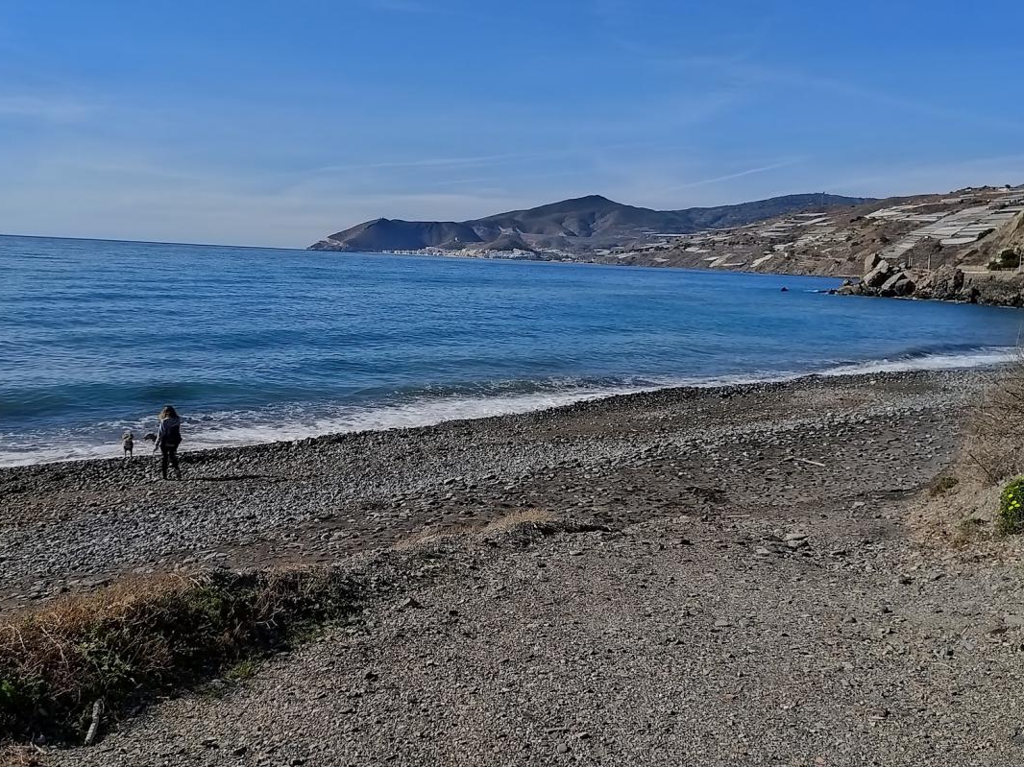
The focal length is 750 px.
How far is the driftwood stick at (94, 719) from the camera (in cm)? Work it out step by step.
Opposite edges: (101, 698), (89, 745)
Real size: about 33.4 cm
Size in pixels = sqrt((101 - 89)^2 + (745 - 698)^2) = 49 px
Depth = focal length * real size / size in pixels = 750 * 33.4 / 49 = 511.2 cm
